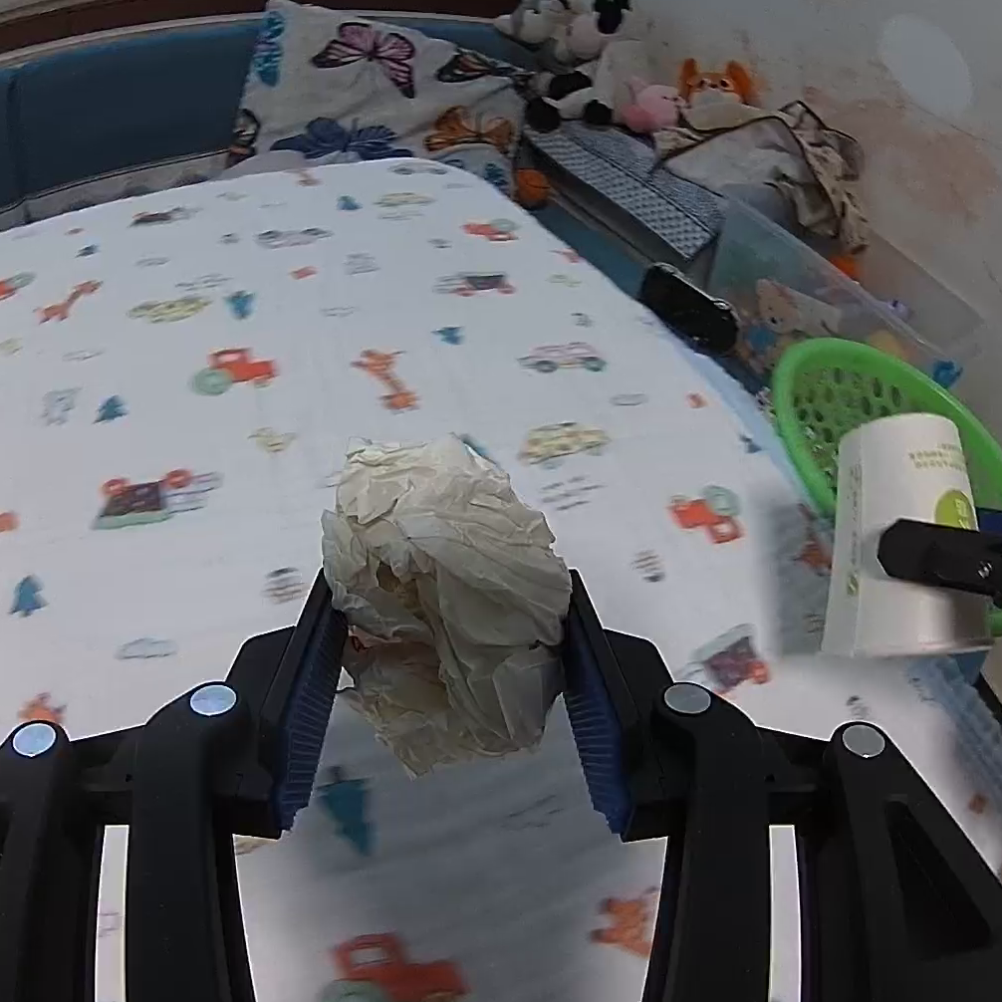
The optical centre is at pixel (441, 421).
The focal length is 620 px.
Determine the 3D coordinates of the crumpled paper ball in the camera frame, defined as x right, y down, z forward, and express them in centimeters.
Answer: 0.0, 2.6, 9.1
